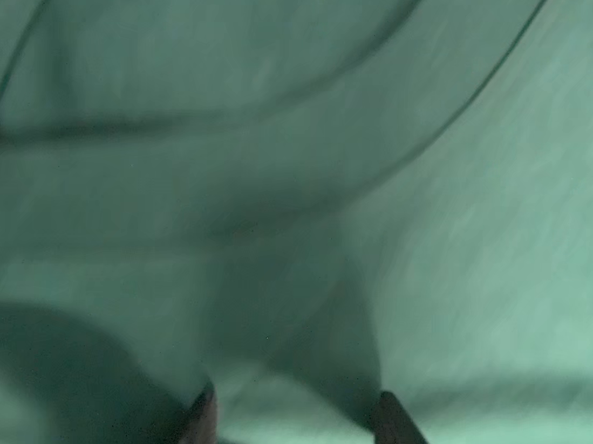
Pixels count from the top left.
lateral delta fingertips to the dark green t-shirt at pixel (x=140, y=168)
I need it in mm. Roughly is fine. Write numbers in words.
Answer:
Left by thirty-four millimetres.
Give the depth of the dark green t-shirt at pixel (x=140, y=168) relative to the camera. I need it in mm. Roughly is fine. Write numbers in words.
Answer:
Eighty-two millimetres.
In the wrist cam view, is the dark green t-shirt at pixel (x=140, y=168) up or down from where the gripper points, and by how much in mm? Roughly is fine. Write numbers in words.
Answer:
Up by fifty-eight millimetres.
